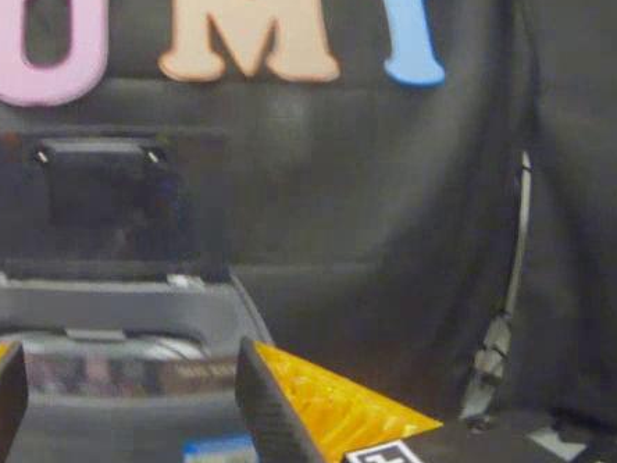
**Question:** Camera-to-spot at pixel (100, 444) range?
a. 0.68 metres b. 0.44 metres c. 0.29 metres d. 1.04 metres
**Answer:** c.

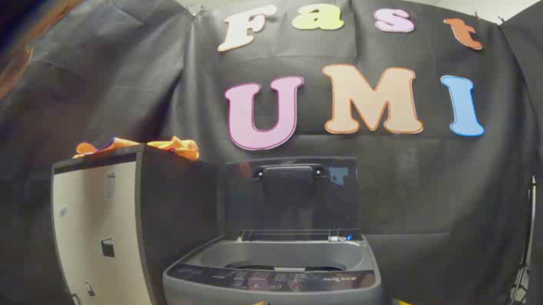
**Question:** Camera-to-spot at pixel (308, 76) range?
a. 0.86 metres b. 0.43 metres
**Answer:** a.

